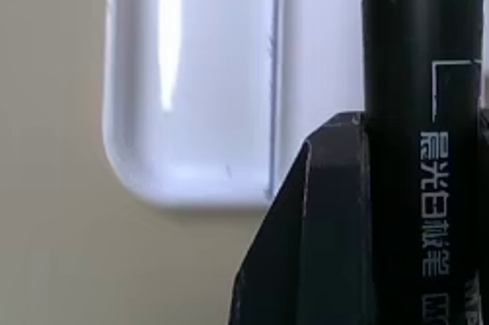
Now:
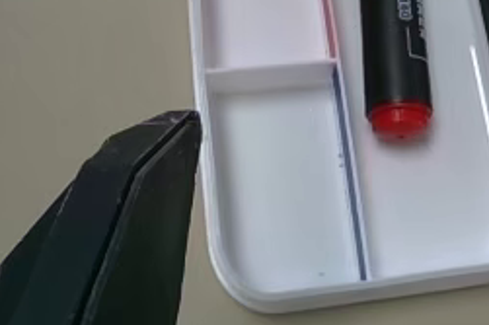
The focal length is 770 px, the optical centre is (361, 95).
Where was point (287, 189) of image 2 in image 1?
[202, 72]
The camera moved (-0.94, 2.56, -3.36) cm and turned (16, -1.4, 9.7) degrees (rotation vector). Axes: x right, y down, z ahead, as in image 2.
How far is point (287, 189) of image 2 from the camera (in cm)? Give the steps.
Same point in image 1: (202, 72)
Lens distortion: small
Without the rotation = (202, 72) rotated by (-16, 1.4, -9.7) degrees = (233, 317)
Parallax in y = 317 - 189 = 128 px
Pixels from centre = 317 - 95 = 222 px
Depth = (focal length * move down - pixels from centre * move ahead) / parallax = (770 * 2.56 - 222 * (-3.36)) / 128 = (1971.2 - (-745.92)) / 128 = 2717.12 / 128 = 21.2 cm
